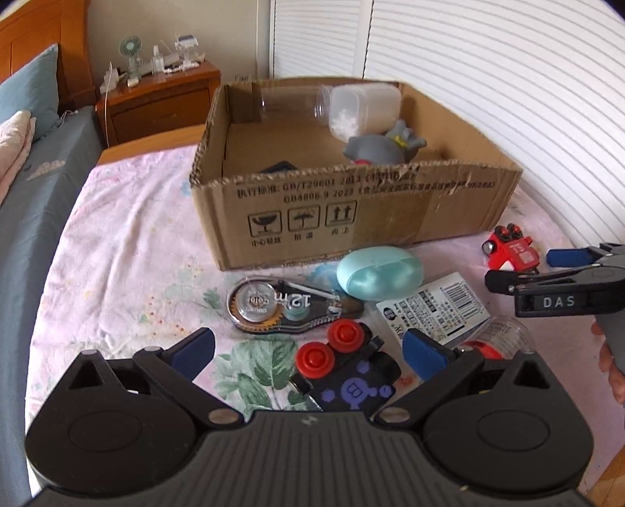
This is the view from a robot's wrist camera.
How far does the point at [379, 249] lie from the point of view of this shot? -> 0.196 meters
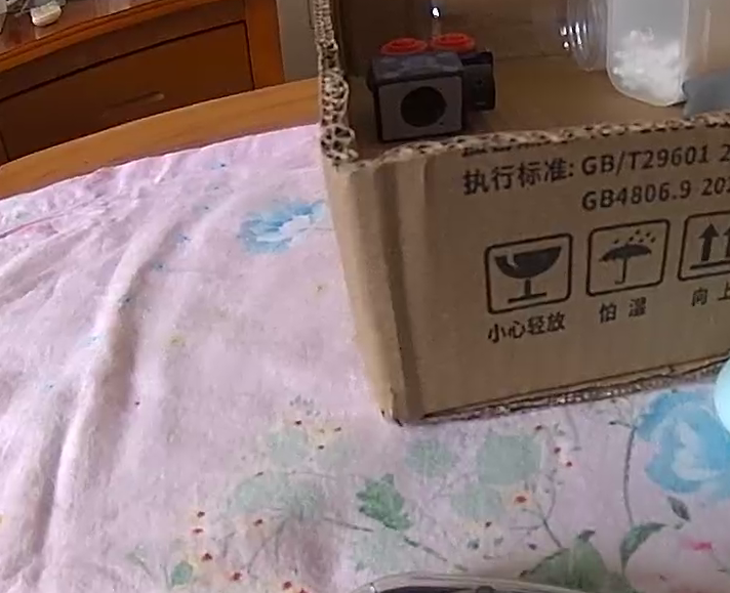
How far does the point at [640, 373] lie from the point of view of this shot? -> 0.193 meters
